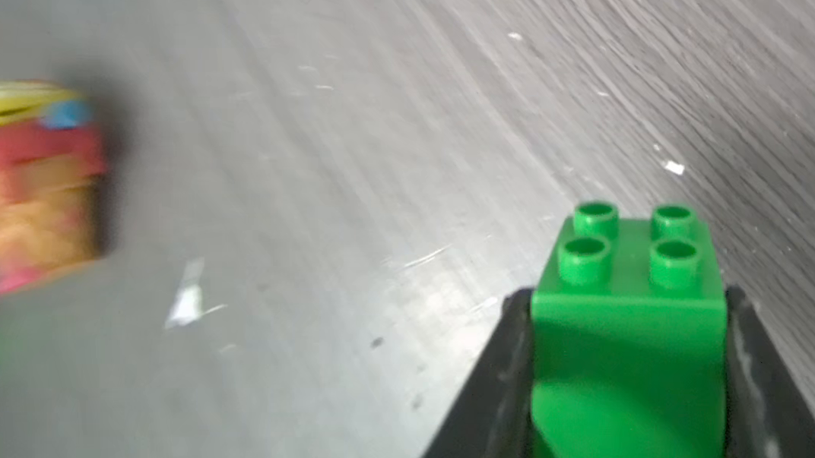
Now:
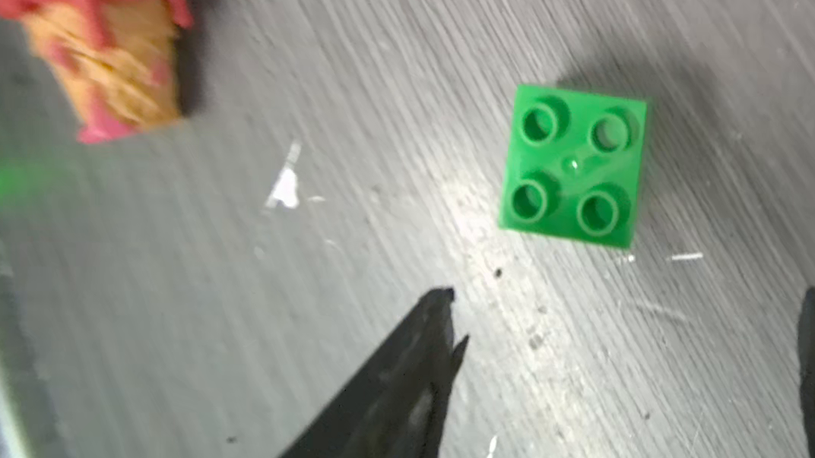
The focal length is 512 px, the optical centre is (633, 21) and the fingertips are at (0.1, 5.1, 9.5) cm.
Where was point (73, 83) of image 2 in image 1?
out of view
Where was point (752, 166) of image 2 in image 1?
[585, 193]
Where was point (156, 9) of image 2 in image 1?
[70, 162]
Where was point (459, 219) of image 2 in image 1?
[339, 298]
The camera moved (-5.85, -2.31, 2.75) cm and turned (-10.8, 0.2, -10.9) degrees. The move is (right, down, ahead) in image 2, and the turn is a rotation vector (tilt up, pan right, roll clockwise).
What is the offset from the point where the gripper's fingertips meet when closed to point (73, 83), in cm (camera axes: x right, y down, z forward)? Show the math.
Same point in image 1: out of view, so can't triangulate
Estimated depth ≈ 14.7 cm
Right of the camera = (x − centre x) × depth ÷ focal length = (73 − 633) × 14.7 ÷ 512 = -16.1 cm
Down from the camera = (y − centre y) × depth ÷ focal length = (83 − 21) × 14.7 ÷ 512 = 1.8 cm
From the fingertips = (right, down, depth) − fingertips = (-16.1, 1.8, 14.7) − (0.1, 5.1, 9.5) = (-16.2, -3.3, 5.2) cm
Between the fingers? no
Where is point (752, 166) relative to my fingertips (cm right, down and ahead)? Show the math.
Same point in image 1: (585, 193)
Lens distortion: small
Without the rotation = (585, 193) rotated by (10.8, -0.2, 10.9) degrees = (564, 80)
Disparity in x = 564 − 752 = -188 px
Pixels from centre = 564 − 633 = -69 px
Depth = (focal length × move right − pixels from centre × move ahead) ÷ disparity = (512 × (-5.85) − (-69) × 2.75) ÷ (-188) = (-2995.2 − (-189.75)) ÷ (-188) = -2805.45 ÷ (-188) = 14.9 cm
Right of the camera ≈ 3.5 cm
Down from the camera ≈ 3.9 cm
From the fingertips = (right, down, depth) − fingertips = (3.5, 3.9, 14.9) − (0.1, 5.1, 9.5) = (3.4, -1.2, 5.4) cm
Between the fingers? no
